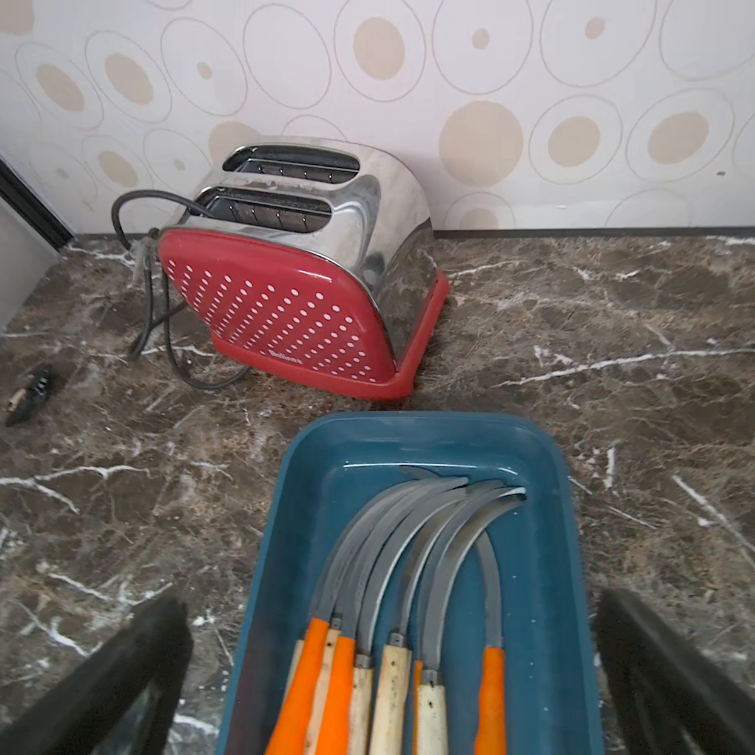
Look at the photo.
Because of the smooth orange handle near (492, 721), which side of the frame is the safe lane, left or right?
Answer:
left
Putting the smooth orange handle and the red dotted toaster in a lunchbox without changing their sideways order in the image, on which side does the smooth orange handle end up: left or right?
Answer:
right
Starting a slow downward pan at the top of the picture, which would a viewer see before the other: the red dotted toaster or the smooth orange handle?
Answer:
the red dotted toaster
